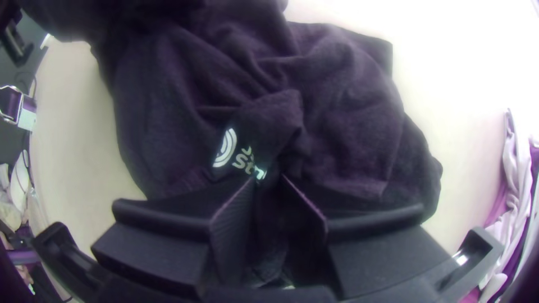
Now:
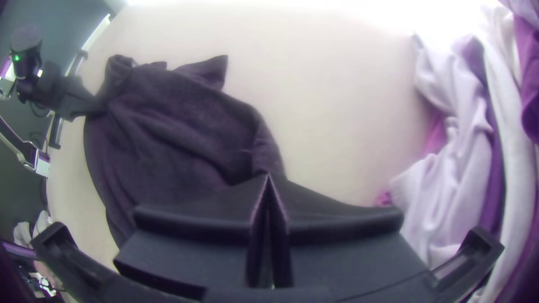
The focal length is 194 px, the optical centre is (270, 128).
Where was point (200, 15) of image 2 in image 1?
out of view
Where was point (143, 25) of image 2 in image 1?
out of view
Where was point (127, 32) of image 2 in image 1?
out of view
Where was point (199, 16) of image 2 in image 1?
out of view
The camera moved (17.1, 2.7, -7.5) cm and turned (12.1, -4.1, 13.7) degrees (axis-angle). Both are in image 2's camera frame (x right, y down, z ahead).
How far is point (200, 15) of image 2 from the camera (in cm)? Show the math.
Same point in image 1: out of view, so can't triangulate
Depth: about 27.6 cm
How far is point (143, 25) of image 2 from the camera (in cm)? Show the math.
Same point in image 1: out of view, so can't triangulate
Depth: about 34.1 cm
